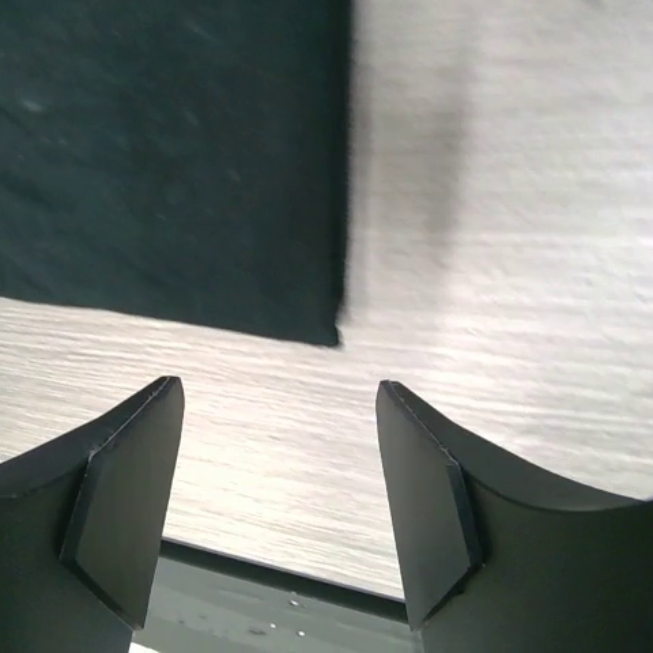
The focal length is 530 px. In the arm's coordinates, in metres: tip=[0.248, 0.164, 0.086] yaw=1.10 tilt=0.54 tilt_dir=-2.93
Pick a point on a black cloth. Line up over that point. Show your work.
Black cloth: at (138, 157)
Going straight down, the gripper lands at: (331, 312)
Error right in the picture ≈ -0.076 m
Error up in the picture ≈ 0.051 m
Picture right, in the arm's axes = (cos(yaw), sin(yaw)) = (cos(1.10), sin(1.10)) = (0.454, 0.891)
Picture up, in the arm's axes = (-sin(yaw), cos(yaw)) = (-0.891, 0.454)
Move = error right · picture right + error up · picture up = -0.076 · (0.454, 0.891) + 0.051 · (-0.891, 0.454) = (-0.080, -0.045) m
Target = tip + move = (0.248, 0.164) + (-0.080, -0.045) = (0.168, 0.119) m
Distance to move = √((-0.080)² + (-0.045)²) = 0.092 m
Lined up before the move (within 0.02 m)? 0.092 ≥ 0.02, so no
